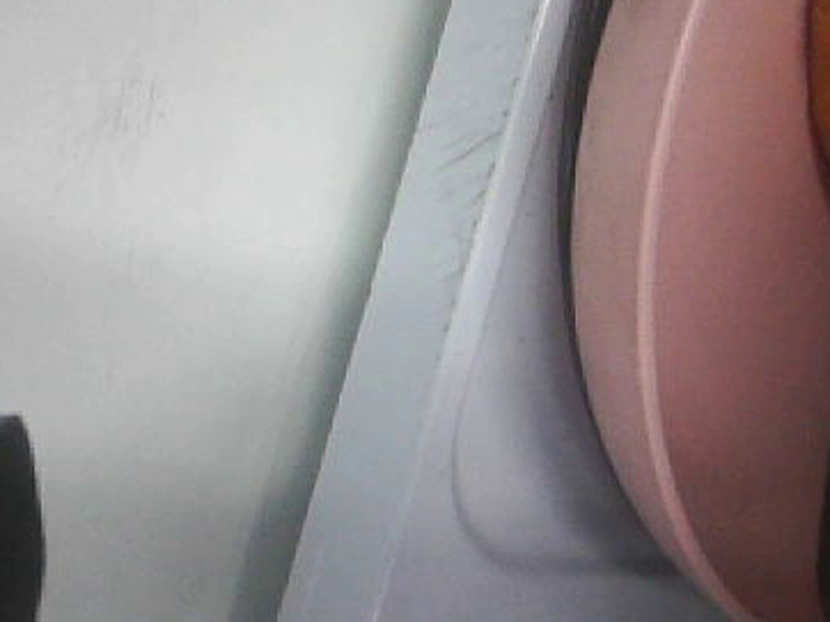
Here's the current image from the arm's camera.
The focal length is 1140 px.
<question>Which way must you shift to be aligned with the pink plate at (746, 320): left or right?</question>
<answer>Right, no doubt.</answer>
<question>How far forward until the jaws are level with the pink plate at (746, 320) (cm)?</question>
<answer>About 11.5 centimetres, forward only.</answer>
